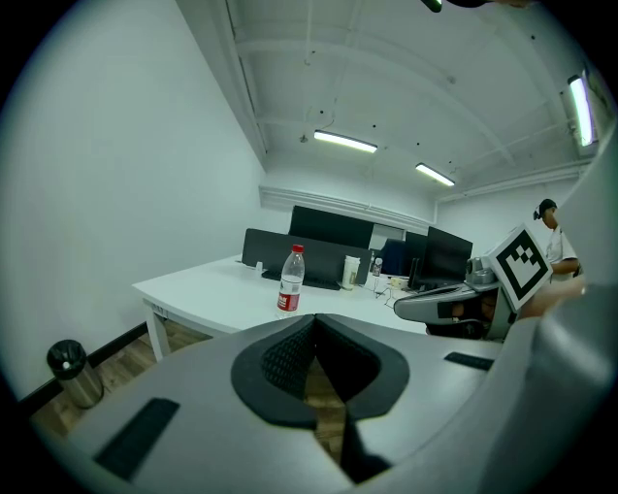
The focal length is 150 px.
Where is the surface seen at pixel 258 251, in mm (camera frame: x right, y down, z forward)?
(-314, 31, 885)

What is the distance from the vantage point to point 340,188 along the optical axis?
3.538 m

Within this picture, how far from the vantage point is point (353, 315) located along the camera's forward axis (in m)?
0.514

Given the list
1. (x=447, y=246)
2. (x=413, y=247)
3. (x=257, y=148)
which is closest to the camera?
(x=447, y=246)

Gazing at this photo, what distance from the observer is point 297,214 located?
0.994 meters

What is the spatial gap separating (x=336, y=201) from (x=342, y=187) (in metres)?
0.503

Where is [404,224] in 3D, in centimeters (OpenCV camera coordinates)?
(263.7, -61.3, 360.4)

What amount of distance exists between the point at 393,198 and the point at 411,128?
1894 mm

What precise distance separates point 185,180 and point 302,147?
10.210 feet

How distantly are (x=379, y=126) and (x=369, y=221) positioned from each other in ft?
8.464

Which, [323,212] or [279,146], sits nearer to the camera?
[323,212]

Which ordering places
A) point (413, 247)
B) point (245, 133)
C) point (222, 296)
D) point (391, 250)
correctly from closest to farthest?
point (222, 296), point (413, 247), point (391, 250), point (245, 133)

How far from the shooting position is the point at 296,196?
340.6cm

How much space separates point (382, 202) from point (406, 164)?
1157 millimetres

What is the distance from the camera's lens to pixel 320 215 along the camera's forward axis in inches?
39.70

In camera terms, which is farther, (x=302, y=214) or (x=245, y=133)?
(x=245, y=133)

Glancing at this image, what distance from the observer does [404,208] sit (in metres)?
3.573

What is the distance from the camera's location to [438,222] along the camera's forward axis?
3.467m

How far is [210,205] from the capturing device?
1.561 metres

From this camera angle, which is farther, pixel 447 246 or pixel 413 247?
pixel 413 247

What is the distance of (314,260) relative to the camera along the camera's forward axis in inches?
35.21

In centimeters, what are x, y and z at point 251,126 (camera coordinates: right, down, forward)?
(-114.0, -236.4, 228.1)

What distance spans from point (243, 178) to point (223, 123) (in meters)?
1.031
